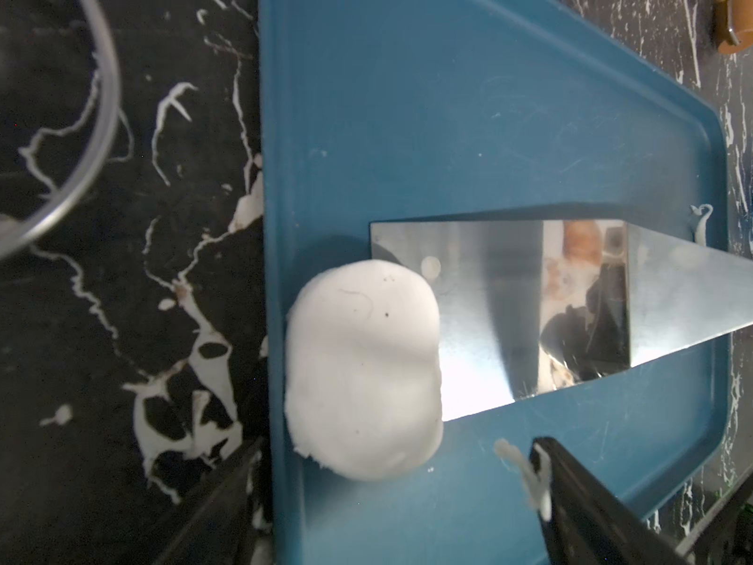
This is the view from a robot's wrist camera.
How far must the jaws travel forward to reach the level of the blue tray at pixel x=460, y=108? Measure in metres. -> 0.084m
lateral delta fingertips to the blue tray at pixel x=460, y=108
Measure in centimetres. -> right: 2.4cm
